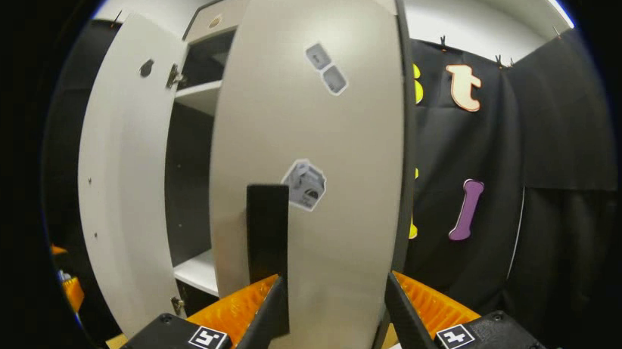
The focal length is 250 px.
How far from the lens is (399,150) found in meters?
0.300

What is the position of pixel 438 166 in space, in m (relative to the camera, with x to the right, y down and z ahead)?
(0.439, -0.036, 0.753)

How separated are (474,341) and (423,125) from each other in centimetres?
83.4

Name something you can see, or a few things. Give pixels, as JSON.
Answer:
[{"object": "dark handle", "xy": [268, 242]}]

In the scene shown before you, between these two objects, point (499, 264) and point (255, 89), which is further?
point (499, 264)

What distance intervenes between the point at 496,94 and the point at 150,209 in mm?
1326

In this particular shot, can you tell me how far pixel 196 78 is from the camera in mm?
528

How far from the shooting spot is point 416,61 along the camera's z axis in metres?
0.799

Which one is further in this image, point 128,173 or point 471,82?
point 471,82

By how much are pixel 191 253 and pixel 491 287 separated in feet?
3.941

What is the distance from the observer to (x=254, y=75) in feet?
0.707

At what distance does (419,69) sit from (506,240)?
0.901 m

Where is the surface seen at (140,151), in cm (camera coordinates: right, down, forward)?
(-34.8, -5.8, 40.0)

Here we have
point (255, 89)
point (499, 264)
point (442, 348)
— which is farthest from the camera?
point (499, 264)

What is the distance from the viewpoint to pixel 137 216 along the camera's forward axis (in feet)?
1.295

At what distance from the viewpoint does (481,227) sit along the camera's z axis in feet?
2.493

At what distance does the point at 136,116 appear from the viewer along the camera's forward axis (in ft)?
1.238

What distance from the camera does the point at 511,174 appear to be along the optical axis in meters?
0.772
